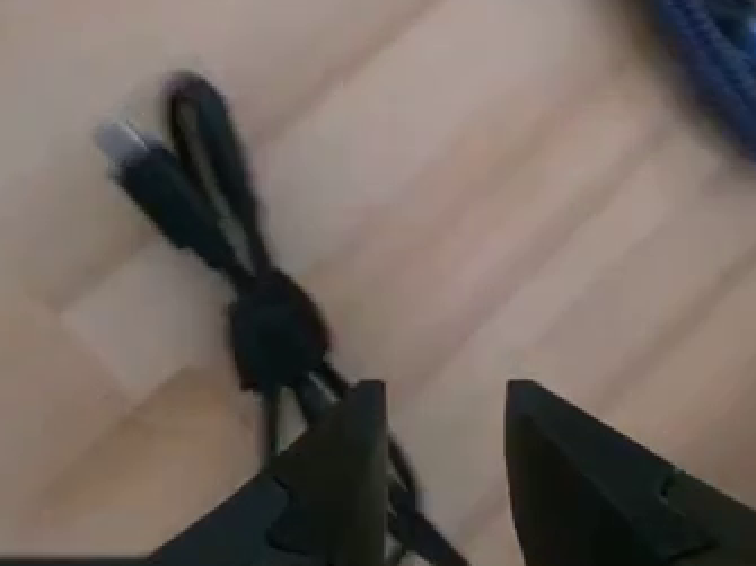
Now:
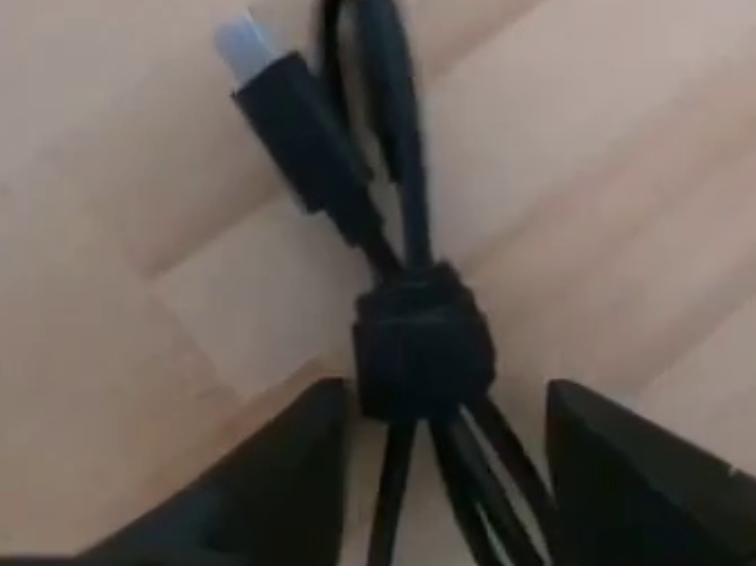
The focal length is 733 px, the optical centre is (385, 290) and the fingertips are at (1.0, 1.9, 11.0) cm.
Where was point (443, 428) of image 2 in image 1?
[299, 390]
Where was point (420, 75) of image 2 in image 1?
[247, 147]
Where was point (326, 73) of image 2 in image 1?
[178, 153]
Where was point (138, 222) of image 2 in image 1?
[42, 272]
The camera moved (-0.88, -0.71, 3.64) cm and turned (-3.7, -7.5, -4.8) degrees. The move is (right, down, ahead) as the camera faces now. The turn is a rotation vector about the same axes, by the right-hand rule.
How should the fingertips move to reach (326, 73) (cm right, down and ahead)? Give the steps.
Same point in image 1: (178, 153)
Lens distortion: small
With the camera's turn undone = (178, 153) rotated by (3.7, 7.5, 4.8) degrees = (290, 95)
Parallax in x = 290 − 326 = -36 px
Pixels from centre = 290 − 385 = -95 px
Depth = (focal length × move right − pixels from centre × move ahead) / parallax = (733 × (-0.88) − (-95) × 3.64) / (-36) = (-645.04 − (-345.8)) / (-36) = -299.24 / (-36) = 8.3 cm
Right of the camera = (x − centre x) × depth / focal length = (326 − 385) × 8.3 / 733 = -0.7 cm
Down from the camera = (y − centre y) × depth / focal length = (73 − 290) × 8.3 / 733 = -2.5 cm
From the fingertips = (right, down, depth) − fingertips = (-0.7, -2.5, 8.3) − (1.0, 1.9, 11.0) = (-1.7, -4.4, -2.7) cm
Between the fingers? no
